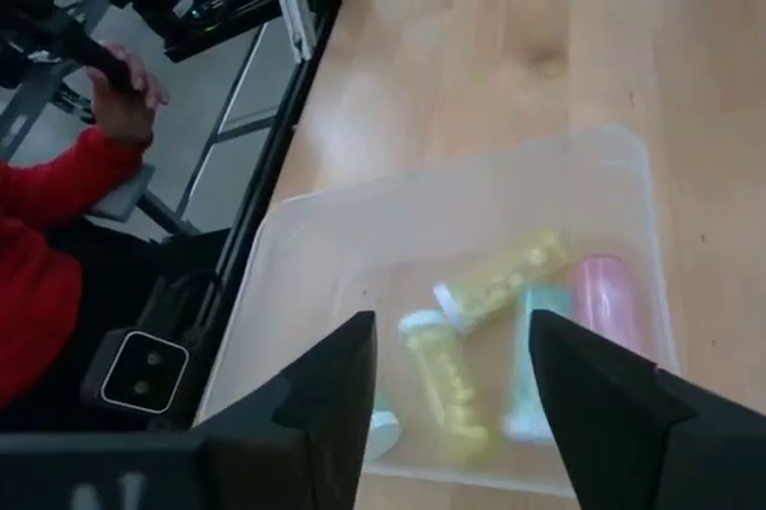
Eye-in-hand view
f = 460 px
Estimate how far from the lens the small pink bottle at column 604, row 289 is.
approximately 20.3cm
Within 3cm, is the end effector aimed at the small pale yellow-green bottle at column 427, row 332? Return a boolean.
false
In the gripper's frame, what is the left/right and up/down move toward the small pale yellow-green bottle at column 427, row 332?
0.8cm left and 5.6cm down
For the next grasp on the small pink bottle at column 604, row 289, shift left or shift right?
right
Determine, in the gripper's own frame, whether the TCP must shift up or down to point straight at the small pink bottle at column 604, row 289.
down
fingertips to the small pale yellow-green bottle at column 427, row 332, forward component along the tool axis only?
approximately 9.9cm
